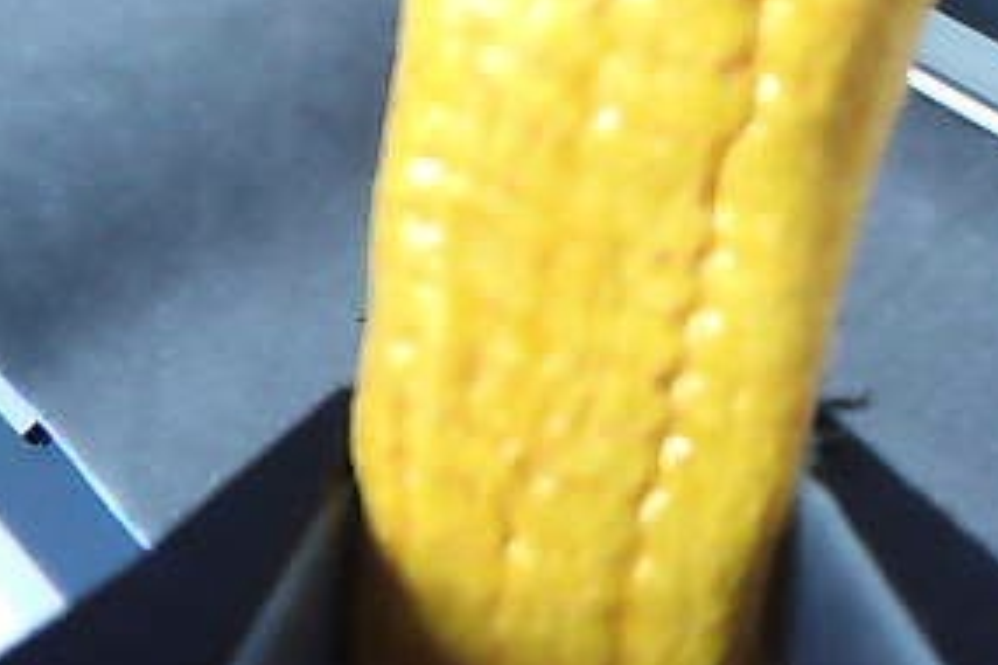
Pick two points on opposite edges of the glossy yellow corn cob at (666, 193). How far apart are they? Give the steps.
Physical size: about 2.9 cm
Endpoints: (383, 161), (856, 215)
Apparent size = sqrt((856 - 383)^2 + (215 - 161)^2) = 476 px
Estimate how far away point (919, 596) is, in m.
0.085
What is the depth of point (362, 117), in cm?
58.8
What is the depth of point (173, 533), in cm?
9.2
